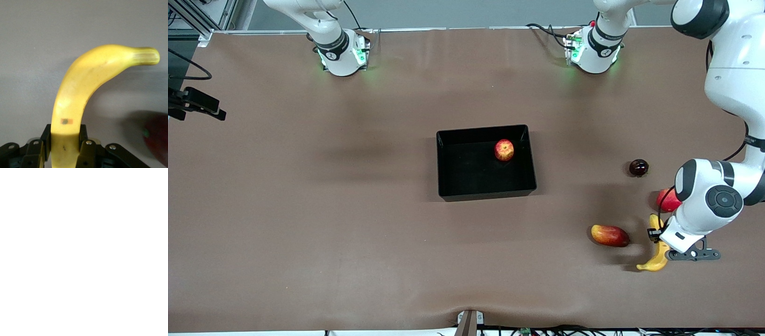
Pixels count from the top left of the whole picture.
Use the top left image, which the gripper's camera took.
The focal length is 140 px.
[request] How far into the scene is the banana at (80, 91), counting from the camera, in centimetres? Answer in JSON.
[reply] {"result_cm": 12.5}
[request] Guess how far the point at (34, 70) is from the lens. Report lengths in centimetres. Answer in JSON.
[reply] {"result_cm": 21.2}
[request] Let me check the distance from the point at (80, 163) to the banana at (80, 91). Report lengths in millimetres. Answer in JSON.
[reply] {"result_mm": 59}
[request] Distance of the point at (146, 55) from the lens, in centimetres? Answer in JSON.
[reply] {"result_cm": 13.4}
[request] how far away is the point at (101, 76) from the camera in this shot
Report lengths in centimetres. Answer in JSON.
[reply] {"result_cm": 12.7}
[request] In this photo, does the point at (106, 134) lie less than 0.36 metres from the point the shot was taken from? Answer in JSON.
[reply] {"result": true}
